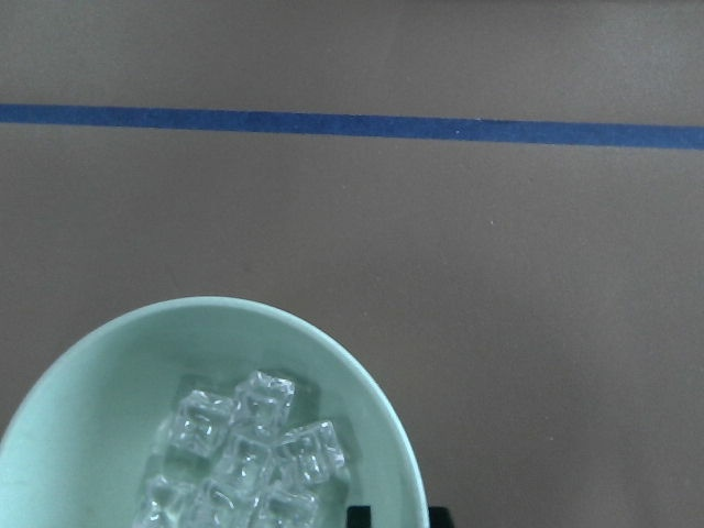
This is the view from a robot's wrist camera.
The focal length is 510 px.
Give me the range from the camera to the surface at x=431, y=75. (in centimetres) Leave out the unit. 22.3
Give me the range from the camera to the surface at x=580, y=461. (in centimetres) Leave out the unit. 18.7
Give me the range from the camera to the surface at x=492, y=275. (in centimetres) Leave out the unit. 20.4
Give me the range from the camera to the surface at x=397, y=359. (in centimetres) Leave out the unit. 20.2
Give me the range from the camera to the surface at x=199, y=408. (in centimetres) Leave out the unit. 19.5
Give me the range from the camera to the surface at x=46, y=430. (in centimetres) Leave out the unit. 16.9
